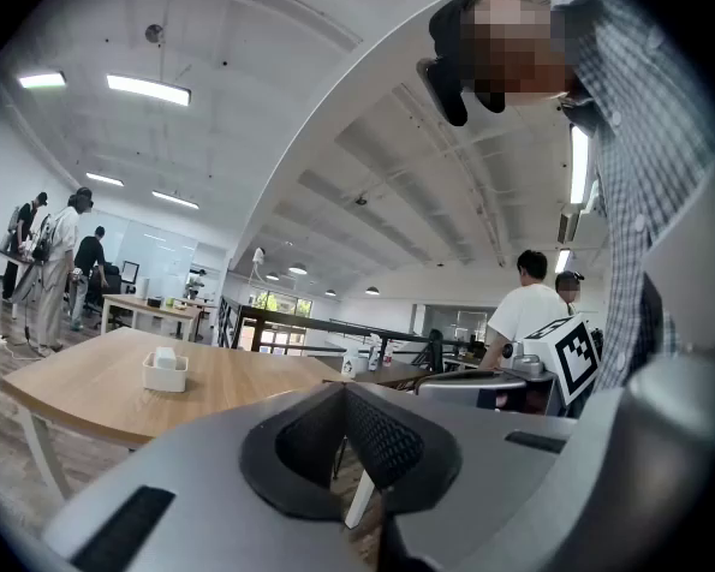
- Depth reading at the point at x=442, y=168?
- 245cm
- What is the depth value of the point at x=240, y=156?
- 272cm
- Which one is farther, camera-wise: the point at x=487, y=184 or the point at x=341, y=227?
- the point at x=341, y=227
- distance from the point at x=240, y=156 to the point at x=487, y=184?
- 435cm
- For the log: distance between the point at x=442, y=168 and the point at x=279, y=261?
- 597cm
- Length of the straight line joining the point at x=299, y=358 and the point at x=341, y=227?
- 433cm
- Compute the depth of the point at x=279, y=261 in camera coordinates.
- 651cm
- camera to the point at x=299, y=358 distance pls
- 111cm
